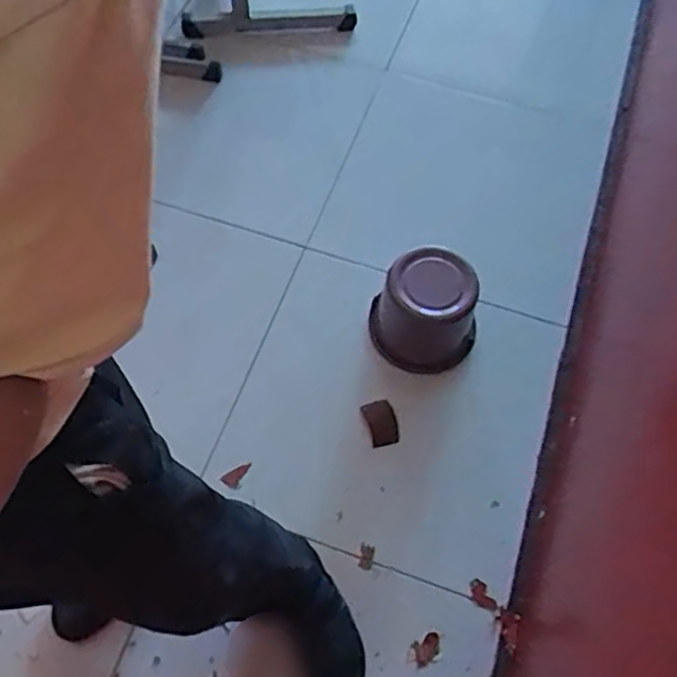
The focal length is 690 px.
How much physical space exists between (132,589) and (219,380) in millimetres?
922

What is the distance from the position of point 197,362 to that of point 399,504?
59.8 cm

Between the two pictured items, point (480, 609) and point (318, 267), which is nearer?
point (480, 609)

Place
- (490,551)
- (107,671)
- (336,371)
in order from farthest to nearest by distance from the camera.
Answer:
(336,371) > (490,551) > (107,671)

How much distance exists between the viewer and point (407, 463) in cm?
134.9

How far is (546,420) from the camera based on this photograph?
141.6 centimetres

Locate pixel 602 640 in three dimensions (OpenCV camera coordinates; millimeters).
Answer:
(460, 527, 1198)

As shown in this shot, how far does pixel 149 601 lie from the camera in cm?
69.3

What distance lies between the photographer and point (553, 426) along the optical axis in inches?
55.29

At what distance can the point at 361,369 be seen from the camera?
144.3 cm

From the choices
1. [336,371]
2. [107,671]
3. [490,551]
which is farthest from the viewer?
[336,371]

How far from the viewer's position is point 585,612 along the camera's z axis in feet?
4.027

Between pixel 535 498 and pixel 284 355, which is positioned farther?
pixel 284 355

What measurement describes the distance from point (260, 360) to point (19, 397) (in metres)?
1.290

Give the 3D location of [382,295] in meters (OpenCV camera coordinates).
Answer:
(0.090, -0.088, 1.387)

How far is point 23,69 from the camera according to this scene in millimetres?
174

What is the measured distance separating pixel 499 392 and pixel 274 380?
49.0 centimetres

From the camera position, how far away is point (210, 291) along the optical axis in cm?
164.6

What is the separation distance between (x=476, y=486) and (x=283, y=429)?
41.4 cm

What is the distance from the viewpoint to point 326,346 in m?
1.501

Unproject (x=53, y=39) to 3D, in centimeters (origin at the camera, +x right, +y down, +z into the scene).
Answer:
(-7.0, -7.3, 16.9)

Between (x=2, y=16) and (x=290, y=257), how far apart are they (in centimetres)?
144.4

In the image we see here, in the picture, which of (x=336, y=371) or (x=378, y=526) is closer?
(x=378, y=526)
